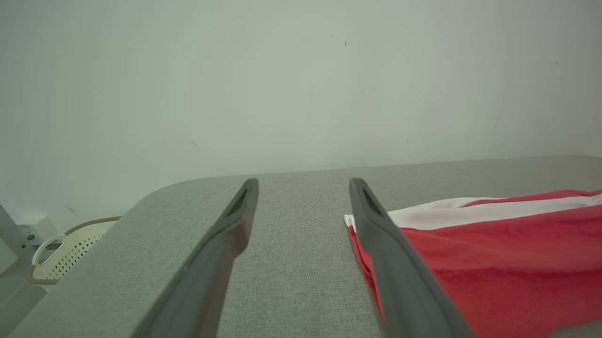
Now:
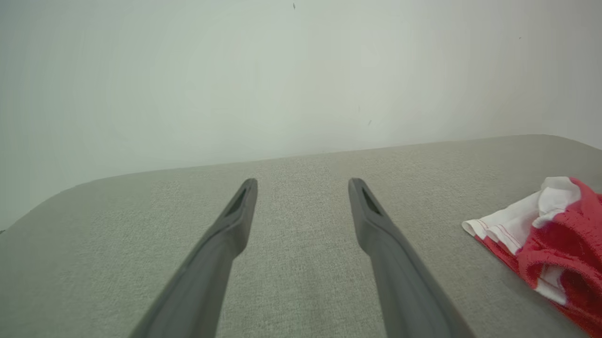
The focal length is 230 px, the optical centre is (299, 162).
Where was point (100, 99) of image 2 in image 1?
[187, 118]
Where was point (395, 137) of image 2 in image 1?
[433, 153]
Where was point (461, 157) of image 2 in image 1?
[495, 173]
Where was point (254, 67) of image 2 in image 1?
[309, 93]
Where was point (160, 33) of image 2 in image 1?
[236, 67]
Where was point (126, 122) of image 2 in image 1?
[204, 136]
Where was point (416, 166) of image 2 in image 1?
[452, 179]
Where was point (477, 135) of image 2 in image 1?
[516, 153]
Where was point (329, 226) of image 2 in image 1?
hidden
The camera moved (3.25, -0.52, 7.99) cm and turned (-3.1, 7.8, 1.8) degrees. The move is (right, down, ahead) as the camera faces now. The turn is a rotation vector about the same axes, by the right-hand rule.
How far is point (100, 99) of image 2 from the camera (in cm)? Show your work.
Same point in image 1: (187, 118)
Lens distortion: too large to triangulate
Estimated depth ≈ 43.5 cm
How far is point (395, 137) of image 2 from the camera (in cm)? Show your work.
Same point in image 1: (433, 153)
Lens distortion: small
Without the rotation = (433, 153) rotated by (3.1, -7.8, -1.8) degrees = (394, 138)
Parallax in x = 394 - 395 = -1 px, too small to triangulate
Estimated depth ≈ 57.9 cm
